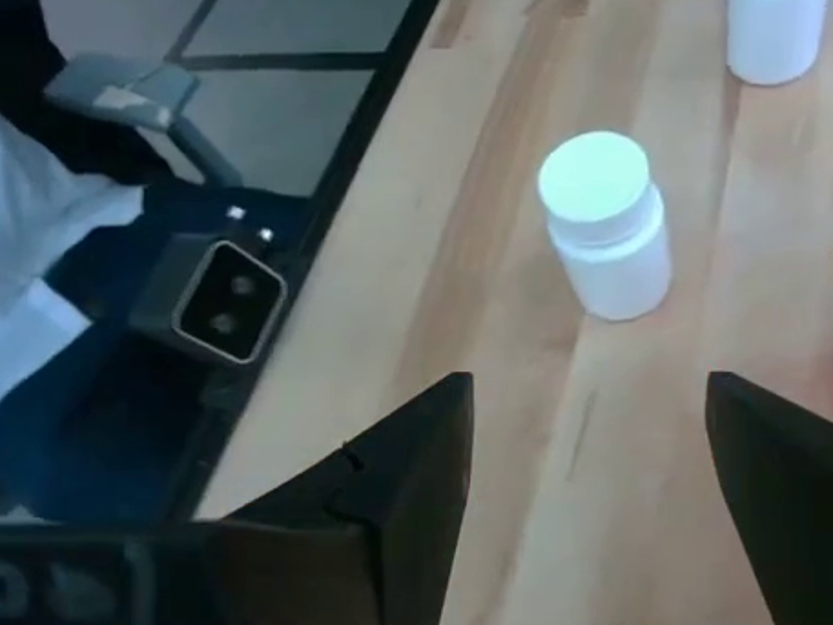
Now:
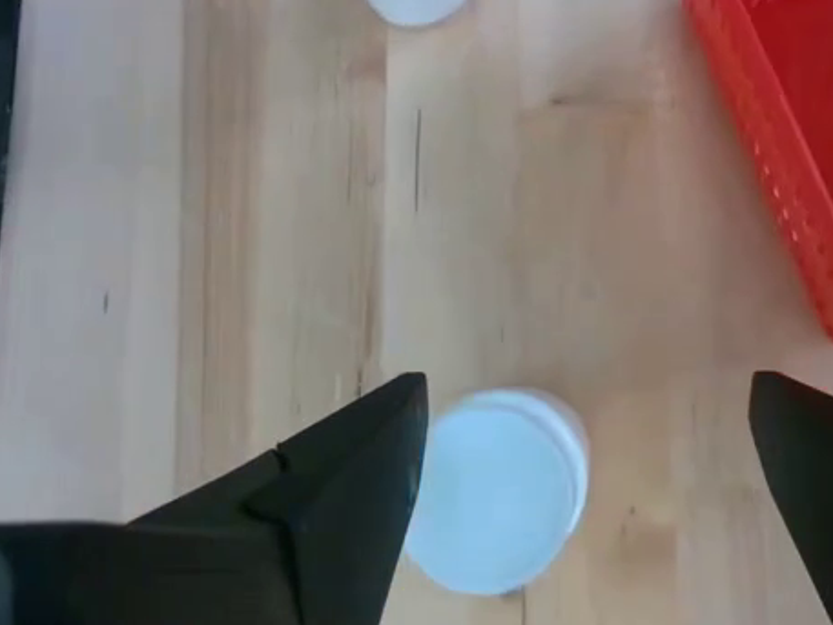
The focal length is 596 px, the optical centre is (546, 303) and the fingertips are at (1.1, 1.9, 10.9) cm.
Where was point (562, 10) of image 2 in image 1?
[739, 331]
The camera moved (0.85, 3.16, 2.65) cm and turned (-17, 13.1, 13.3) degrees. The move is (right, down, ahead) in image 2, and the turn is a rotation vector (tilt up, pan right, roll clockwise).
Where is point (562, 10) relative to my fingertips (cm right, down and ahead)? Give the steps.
Same point in image 1: (739, 331)
Lens distortion: small
With the camera's turn undone = (739, 331) rotated by (17, -13.1, -13.3) degrees = (582, 125)
Parallax in y = 125 - 10 = 115 px
Pixels from centre = 125 - 303 = -178 px
Depth = (focal length * move down - pixels from centre * move ahead) / parallax = (596 * 3.16 - (-178) * 2.65) / 115 = (1883.36 - (-471.7)) / 115 = 2355.06 / 115 = 20.5 cm
Right of the camera ≈ 0.5 cm
Down from the camera ≈ -10.2 cm
Offset = (right, down, depth) - fingertips = (0.5, -10.2, 20.5) - (1.1, 1.9, 10.9) = (-0.6, -12.1, 9.6) cm
If I closed now, would that point be between the fingertips? no
